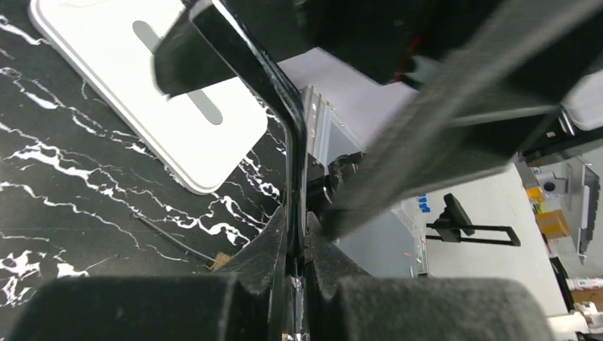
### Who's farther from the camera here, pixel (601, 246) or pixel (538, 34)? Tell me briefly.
Pixel (601, 246), I'd say.

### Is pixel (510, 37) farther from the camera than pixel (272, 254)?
no

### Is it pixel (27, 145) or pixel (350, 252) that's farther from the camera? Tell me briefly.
Pixel (350, 252), by depth.

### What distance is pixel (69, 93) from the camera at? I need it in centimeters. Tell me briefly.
Depth: 35.0 cm.

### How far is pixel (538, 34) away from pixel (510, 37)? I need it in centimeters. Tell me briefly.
Roughly 0.6 cm in a straight line.

